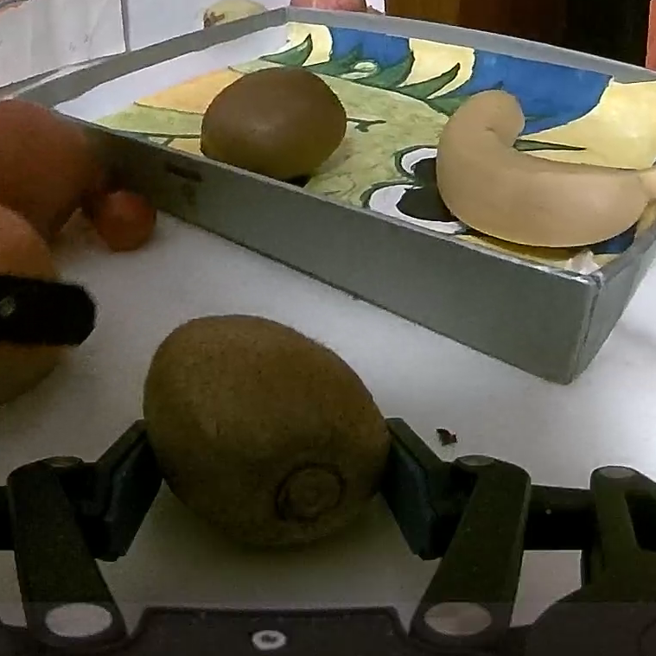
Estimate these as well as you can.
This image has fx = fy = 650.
Input: Packing a shelf left to right in the order shown in the photo, does the brown kiwi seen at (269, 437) go in before or after the banana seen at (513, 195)?
Output: before
Input: If the two were slid sideways, each keeping its distance from the camera, until they overlapped in the picture, which of the brown kiwi or the banana would be on top?
Output: the brown kiwi
Input: If the image is rotated 180 degrees, which side of the brown kiwi does the banana end up on: right or left?
Output: left
Input: Suppose the image is cut in two down the middle and only the left piece is saved. Is the part of the grey tray seen at (547, 321) in the saved piece?
Output: no
Input: Pulled directly away from the camera, would the banana lead the way ahead of the brown kiwi?
Output: yes
